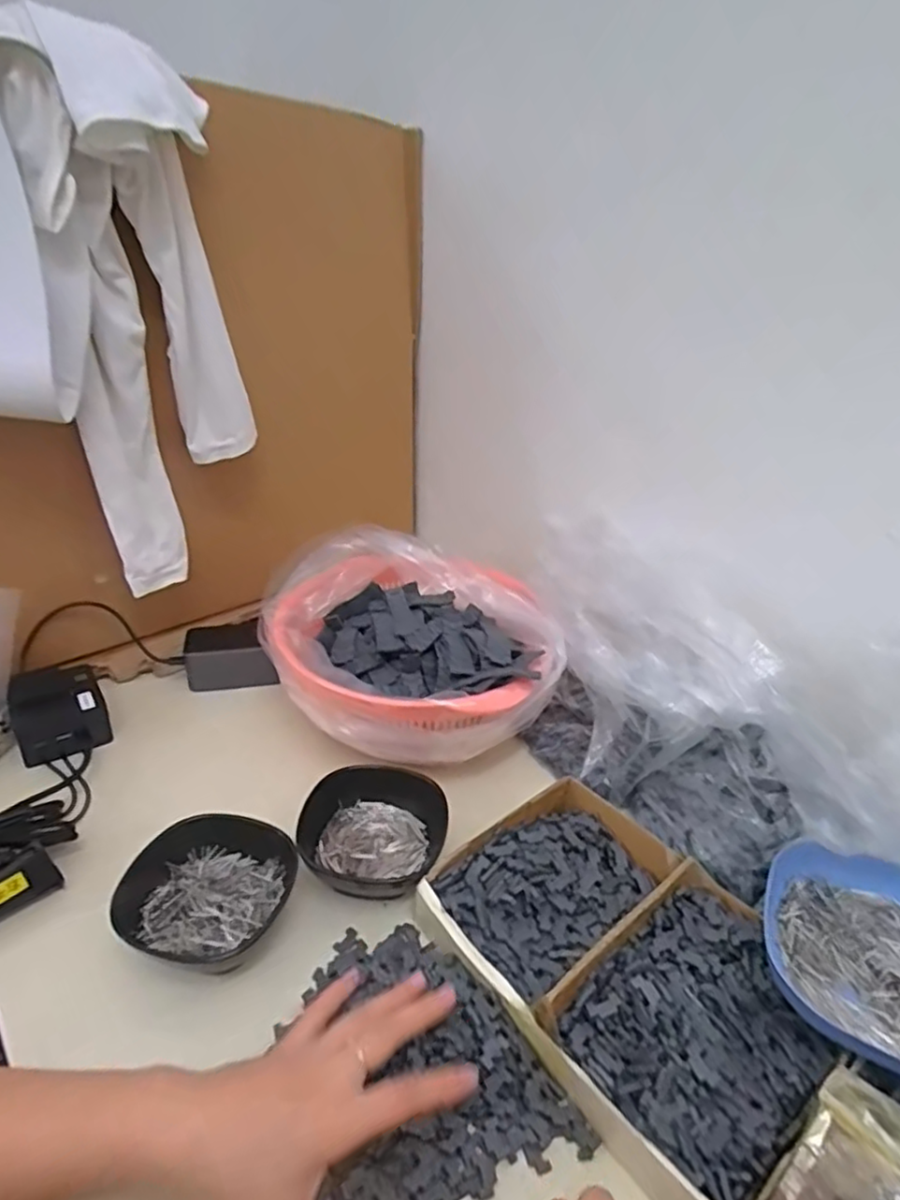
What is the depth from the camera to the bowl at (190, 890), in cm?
46.3
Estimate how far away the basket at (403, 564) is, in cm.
62.2
